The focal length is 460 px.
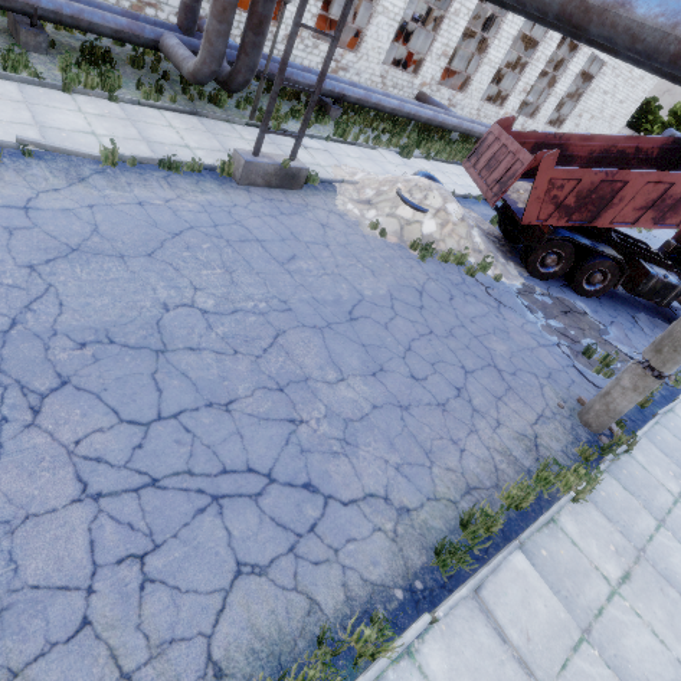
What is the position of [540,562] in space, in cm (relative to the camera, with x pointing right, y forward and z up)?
(237, 572, -262)

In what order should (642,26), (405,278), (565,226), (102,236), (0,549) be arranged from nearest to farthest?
(0,549)
(642,26)
(102,236)
(405,278)
(565,226)

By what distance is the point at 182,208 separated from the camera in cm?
824

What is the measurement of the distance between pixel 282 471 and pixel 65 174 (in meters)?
6.29

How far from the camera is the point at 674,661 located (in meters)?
5.49

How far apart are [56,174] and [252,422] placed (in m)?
5.60

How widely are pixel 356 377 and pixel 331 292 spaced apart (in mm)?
2030

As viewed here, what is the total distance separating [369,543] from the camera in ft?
16.2

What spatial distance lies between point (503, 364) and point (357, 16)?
36.3 metres

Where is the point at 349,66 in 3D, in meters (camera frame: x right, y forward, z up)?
(0.39, 21.00, 12.92)

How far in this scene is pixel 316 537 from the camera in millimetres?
4742

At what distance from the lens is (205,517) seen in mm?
4413

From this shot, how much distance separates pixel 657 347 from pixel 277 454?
20.1ft

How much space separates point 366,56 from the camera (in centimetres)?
2113

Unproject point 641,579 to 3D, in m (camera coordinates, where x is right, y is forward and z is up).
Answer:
(3.85, 6.21, -3.04)

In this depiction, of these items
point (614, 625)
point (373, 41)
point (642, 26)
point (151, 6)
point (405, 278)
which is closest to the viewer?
point (642, 26)

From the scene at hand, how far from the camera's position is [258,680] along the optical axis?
12.2 feet

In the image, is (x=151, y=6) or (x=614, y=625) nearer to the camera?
(x=614, y=625)

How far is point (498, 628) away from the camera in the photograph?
4.88m

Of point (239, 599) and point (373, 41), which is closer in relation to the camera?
point (239, 599)

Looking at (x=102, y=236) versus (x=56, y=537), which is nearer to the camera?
(x=56, y=537)

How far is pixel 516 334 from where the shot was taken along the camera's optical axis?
393 inches

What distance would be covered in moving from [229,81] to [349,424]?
32.7ft
